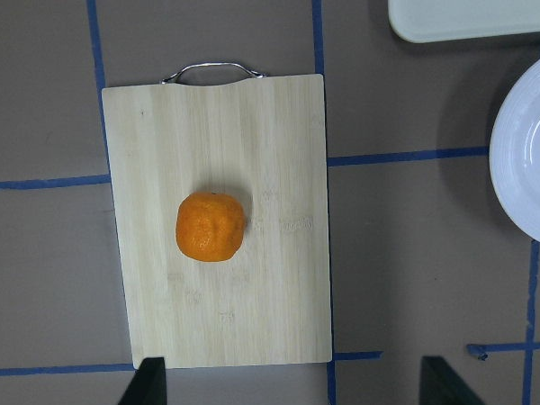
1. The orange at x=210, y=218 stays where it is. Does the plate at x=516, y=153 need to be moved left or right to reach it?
left
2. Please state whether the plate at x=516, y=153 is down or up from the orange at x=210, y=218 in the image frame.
up
